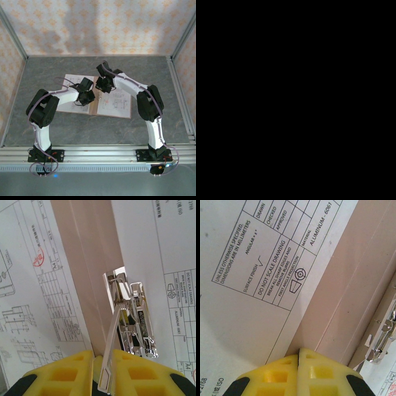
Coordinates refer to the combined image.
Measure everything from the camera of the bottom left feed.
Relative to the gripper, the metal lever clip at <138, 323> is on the right.
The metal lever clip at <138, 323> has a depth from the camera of 14.3 cm.
